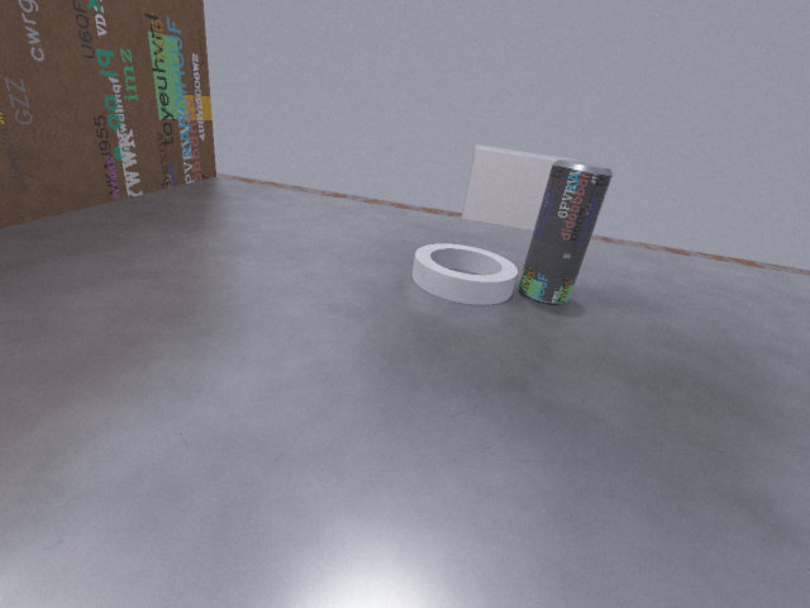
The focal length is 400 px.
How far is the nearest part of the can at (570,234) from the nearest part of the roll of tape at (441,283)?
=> 0.6 cm
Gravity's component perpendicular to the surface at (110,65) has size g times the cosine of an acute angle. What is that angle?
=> 90 deg
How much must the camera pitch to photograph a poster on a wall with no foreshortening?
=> 26 deg
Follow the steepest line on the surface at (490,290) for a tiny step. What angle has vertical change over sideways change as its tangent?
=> 90 deg
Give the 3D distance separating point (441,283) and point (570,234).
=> 12.6 cm
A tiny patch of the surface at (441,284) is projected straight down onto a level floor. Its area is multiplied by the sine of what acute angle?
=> 0 deg
